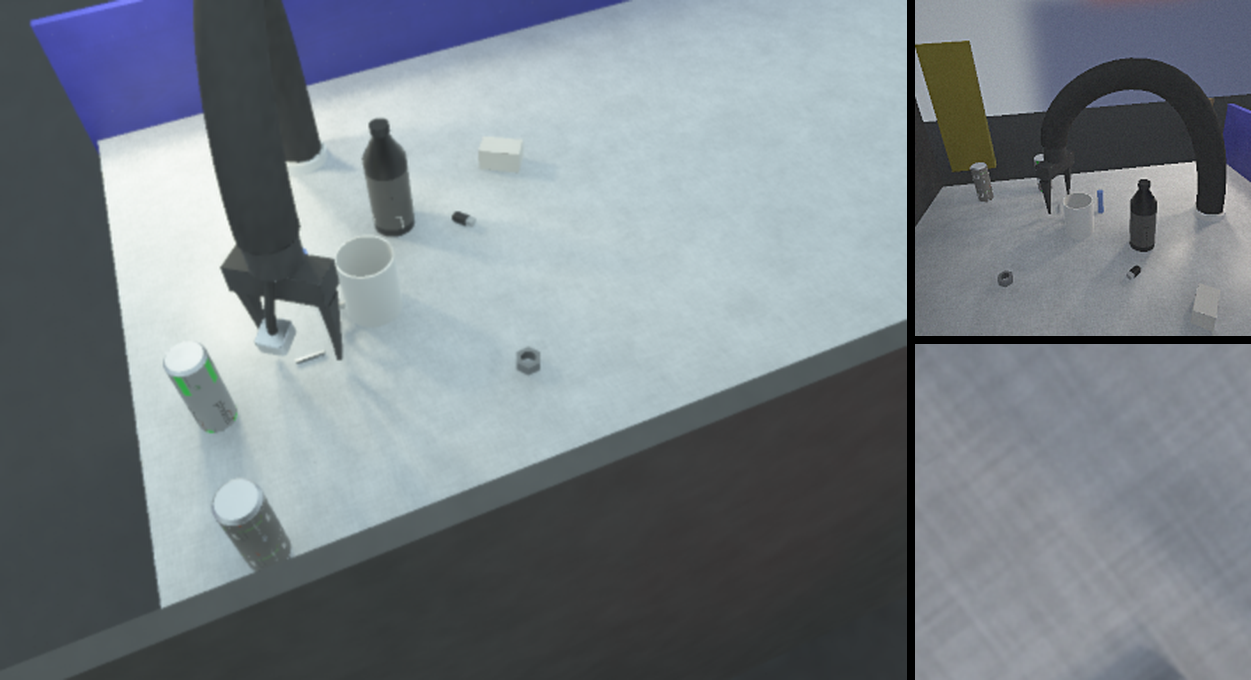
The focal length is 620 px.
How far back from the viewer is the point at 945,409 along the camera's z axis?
0.299 ft

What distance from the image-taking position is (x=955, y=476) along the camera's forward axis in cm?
9.2

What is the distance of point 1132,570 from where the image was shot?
0.299ft

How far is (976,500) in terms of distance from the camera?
92 millimetres

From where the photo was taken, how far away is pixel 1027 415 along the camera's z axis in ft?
0.298
